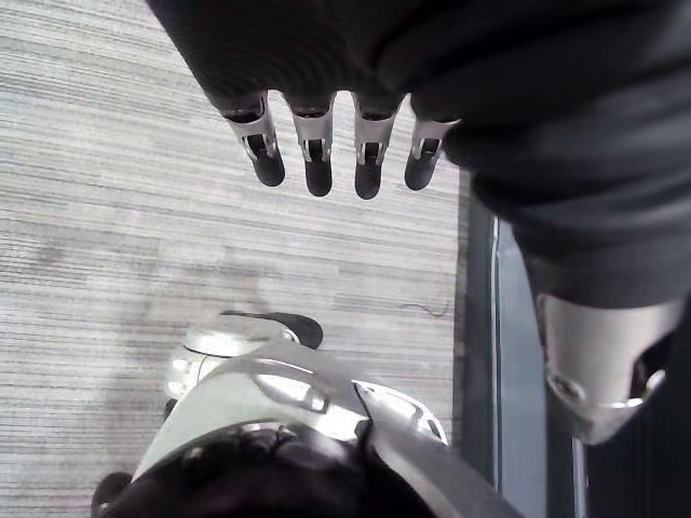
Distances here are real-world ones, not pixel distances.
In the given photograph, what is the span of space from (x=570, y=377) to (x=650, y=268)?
1.48 inches

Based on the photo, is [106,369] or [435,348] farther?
[435,348]

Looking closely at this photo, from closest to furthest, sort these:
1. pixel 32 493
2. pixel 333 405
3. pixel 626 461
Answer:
pixel 333 405, pixel 32 493, pixel 626 461

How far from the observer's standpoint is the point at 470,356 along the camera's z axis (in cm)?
63.2

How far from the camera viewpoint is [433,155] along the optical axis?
0.491ft

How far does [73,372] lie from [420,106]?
640mm

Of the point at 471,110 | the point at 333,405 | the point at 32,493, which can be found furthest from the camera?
the point at 32,493

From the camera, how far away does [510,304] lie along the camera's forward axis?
0.554 m

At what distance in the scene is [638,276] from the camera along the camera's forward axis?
66 millimetres

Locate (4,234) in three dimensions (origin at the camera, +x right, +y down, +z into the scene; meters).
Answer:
(-0.527, -0.052, 0.483)

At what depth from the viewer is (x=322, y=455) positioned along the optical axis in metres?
0.132

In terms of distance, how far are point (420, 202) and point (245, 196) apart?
344mm

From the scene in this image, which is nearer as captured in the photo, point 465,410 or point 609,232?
point 609,232

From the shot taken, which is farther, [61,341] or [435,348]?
[435,348]

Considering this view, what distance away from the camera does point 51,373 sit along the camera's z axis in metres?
0.486

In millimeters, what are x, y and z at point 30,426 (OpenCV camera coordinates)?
(-477, 231, 471)

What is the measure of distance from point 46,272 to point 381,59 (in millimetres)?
642

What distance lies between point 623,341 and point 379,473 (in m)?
0.096

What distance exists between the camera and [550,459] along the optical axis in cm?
53.2

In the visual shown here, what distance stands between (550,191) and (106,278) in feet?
2.047

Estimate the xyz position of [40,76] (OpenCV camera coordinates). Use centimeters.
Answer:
(-50.5, -31.0, 51.3)

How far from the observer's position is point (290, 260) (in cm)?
59.8

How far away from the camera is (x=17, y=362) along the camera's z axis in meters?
0.475
